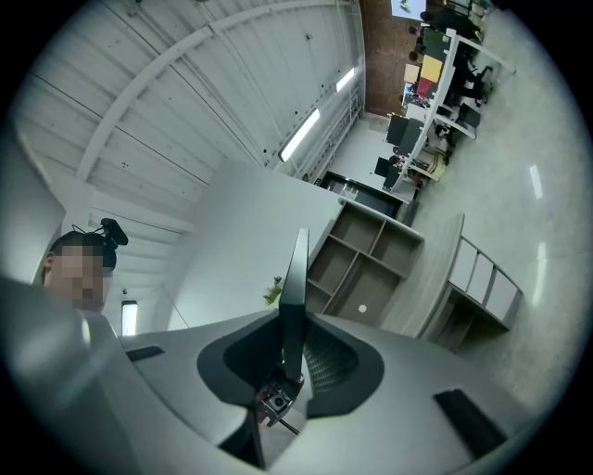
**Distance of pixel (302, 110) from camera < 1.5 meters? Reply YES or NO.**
NO

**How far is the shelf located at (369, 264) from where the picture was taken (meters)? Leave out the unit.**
0.83

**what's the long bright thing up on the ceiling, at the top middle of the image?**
A ceiling light

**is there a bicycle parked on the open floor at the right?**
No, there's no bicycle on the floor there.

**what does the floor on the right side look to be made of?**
Polished concrete

